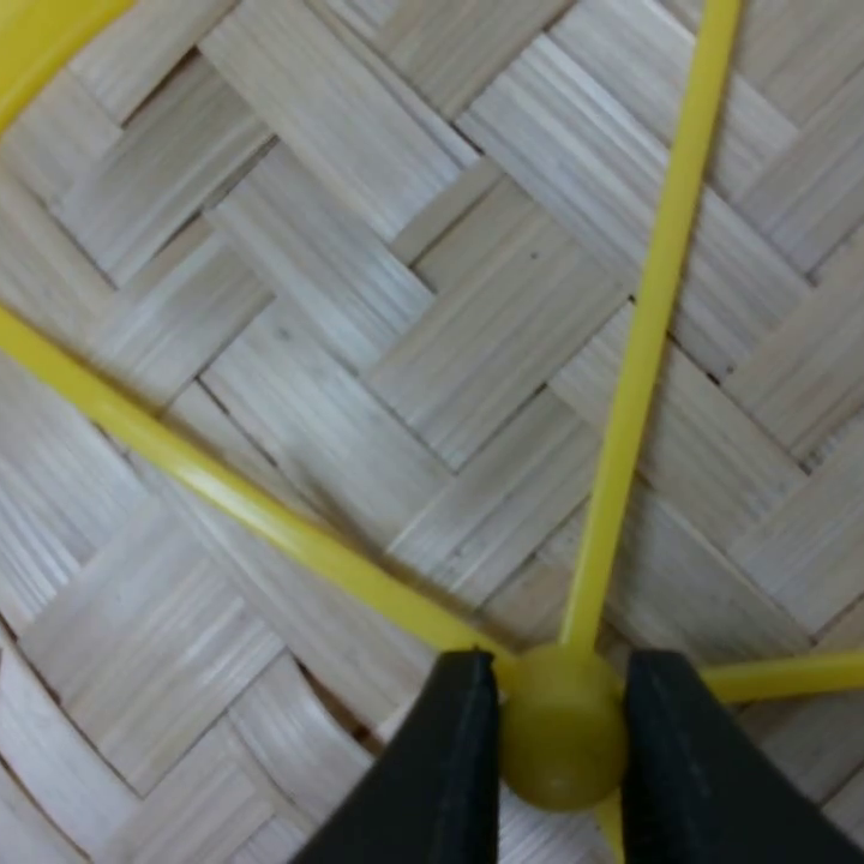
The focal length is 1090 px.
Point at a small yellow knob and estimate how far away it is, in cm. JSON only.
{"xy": [559, 721], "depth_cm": 11.0}
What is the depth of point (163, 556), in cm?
13.3
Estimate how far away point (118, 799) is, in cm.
13.4
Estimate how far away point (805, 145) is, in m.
0.129
